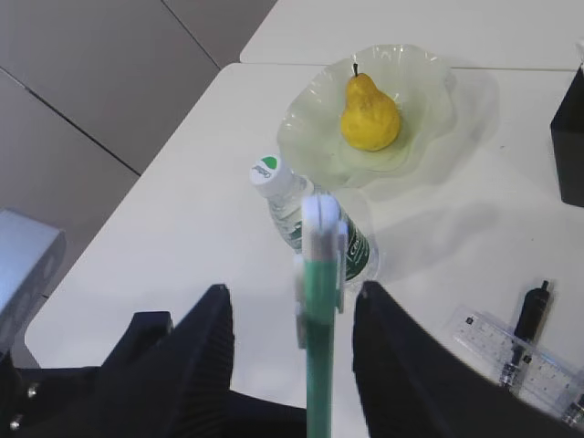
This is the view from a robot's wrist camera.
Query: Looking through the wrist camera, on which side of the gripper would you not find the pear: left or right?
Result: left
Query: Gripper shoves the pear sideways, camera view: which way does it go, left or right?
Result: right
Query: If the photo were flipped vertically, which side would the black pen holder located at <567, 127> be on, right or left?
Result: right
